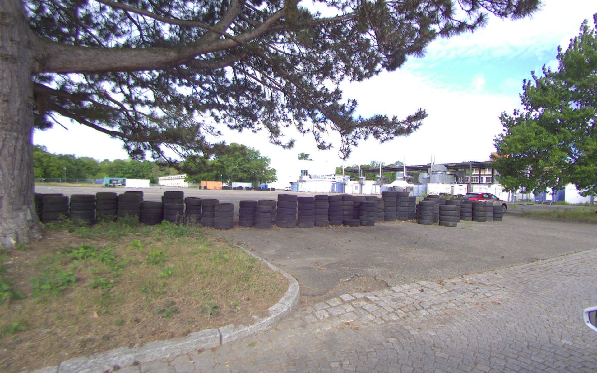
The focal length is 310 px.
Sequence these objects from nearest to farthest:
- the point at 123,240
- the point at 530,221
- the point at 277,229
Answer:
the point at 123,240
the point at 277,229
the point at 530,221

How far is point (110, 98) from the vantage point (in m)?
6.34

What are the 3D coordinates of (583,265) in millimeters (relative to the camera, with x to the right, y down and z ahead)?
(5954, 1564, 6447)

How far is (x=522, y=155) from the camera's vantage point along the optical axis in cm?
1864

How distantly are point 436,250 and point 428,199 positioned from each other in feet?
26.6

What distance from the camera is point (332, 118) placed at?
779 centimetres

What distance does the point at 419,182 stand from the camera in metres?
66.0

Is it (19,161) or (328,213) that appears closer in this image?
(19,161)

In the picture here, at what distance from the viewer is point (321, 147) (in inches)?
301

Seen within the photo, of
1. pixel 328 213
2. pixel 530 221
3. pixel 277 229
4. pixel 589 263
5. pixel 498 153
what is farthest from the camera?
pixel 498 153

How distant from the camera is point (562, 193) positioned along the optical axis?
154 ft

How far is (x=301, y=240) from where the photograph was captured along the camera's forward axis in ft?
27.2

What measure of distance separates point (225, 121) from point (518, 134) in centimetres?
1655

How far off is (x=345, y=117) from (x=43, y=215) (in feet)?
29.9

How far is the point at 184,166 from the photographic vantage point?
11.5m

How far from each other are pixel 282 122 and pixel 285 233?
4.13 m

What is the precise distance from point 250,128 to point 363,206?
526 centimetres

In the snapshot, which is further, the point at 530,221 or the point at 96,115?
the point at 530,221

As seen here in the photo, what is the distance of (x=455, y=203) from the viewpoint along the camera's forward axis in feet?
47.8

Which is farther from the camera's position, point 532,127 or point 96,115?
point 532,127

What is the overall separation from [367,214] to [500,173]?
14.2 m

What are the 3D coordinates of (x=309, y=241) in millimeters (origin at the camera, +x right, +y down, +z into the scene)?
(219, 1332, 8059)

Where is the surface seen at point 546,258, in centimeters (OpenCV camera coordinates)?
(562, 154, 701)
